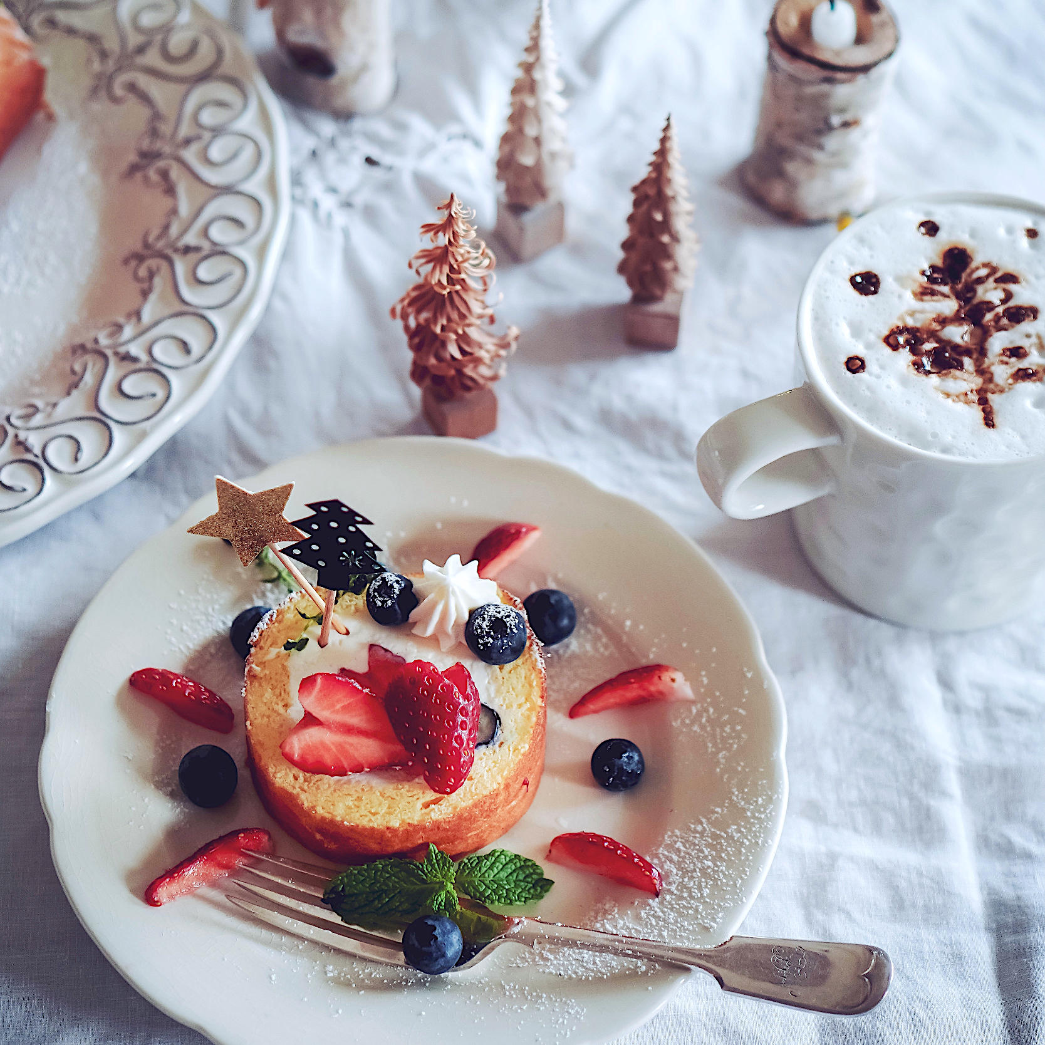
measured depth of the wooden christmas tree ornament at pixel x=453, y=326 (inches) = 19.3
lens-to-mint leaf sprig distance (inches) = 16.4
farthest of the spot at x=832, y=668 and the sliced strawberry at pixel x=436, y=721 = spot at x=832, y=668
camera-to-whipped cream rosette distance (inches) = 17.6
the silver fork vs the spot at x=894, y=715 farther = spot at x=894, y=715
direct distance the spot at x=894, y=715–the wooden star cake pick at pixel x=260, y=534 (inches) = 7.5
